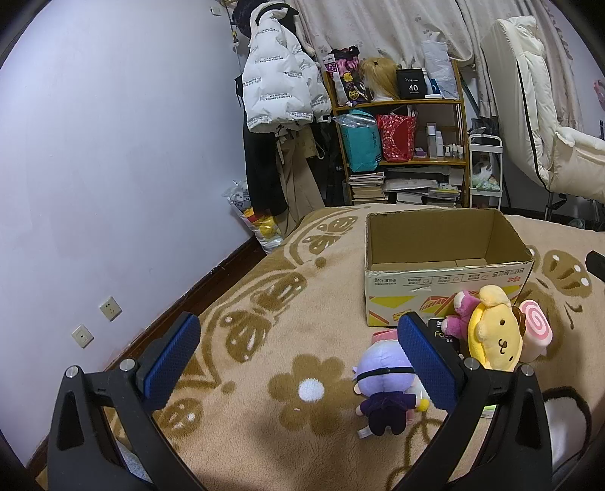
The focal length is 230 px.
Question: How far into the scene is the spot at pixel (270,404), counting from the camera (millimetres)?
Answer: 239

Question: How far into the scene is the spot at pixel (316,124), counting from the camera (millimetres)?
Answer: 1234

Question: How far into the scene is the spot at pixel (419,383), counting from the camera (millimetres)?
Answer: 193

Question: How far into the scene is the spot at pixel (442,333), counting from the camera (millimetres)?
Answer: 250

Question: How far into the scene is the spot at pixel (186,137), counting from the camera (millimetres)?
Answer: 1021

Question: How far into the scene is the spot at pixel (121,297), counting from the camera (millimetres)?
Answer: 819

